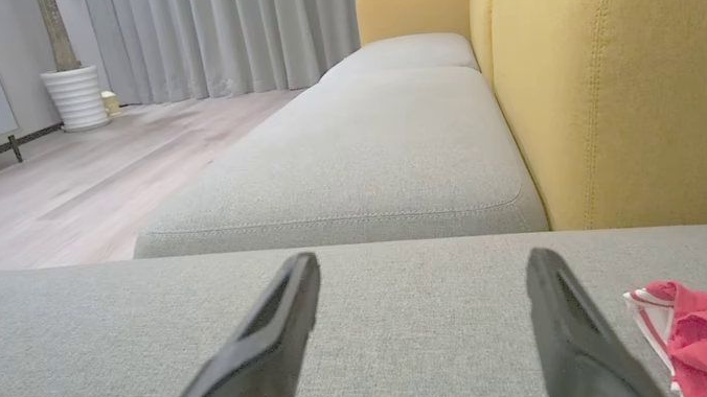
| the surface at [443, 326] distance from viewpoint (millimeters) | 325 |
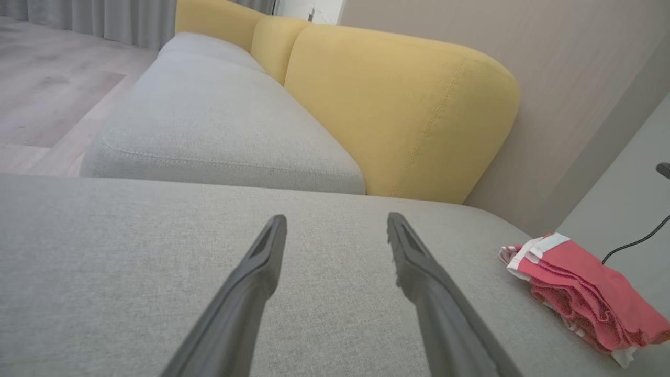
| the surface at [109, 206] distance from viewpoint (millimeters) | 238 |
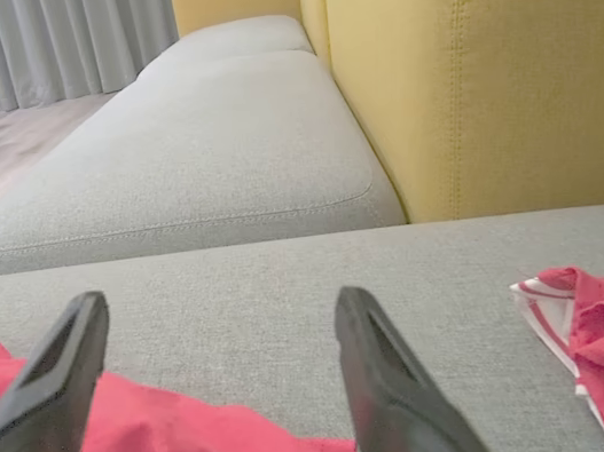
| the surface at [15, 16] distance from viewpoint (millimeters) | 3511 |
